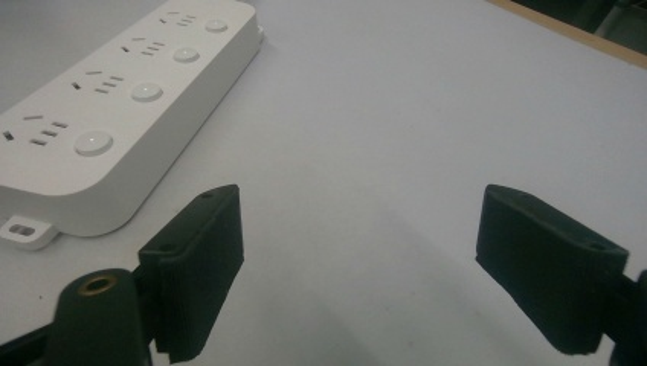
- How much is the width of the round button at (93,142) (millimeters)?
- about 15mm
